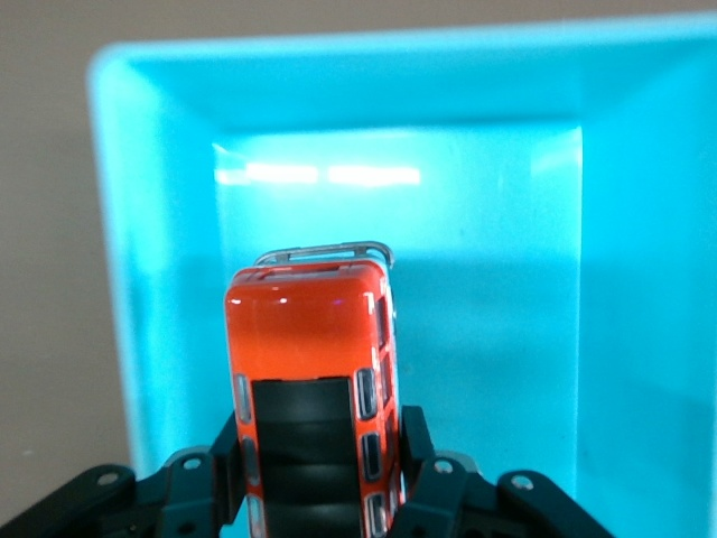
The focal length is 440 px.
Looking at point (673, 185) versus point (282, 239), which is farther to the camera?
point (282, 239)

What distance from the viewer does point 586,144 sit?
0.250 meters

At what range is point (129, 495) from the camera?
10.6cm

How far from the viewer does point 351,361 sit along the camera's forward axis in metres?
0.112

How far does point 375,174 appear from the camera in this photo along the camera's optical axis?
0.260 meters

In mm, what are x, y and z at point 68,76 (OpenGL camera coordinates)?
(-172, 114, -253)

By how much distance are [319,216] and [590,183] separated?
160mm

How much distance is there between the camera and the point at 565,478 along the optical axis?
0.284 m

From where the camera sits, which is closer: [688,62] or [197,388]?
[688,62]

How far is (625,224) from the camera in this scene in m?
0.224

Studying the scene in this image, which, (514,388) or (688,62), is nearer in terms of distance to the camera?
(688,62)

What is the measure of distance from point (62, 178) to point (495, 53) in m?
0.253

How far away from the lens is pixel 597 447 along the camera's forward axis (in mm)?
258

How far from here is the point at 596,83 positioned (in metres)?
0.201

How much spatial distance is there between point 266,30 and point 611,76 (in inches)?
7.29

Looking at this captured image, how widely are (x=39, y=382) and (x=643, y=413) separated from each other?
0.355 metres

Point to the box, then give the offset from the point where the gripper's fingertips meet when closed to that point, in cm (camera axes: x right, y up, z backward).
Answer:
[168,202], offset (-8.2, 9.3, -4.5)

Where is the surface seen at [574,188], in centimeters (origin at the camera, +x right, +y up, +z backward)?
(12.9, 5.0, -26.1)
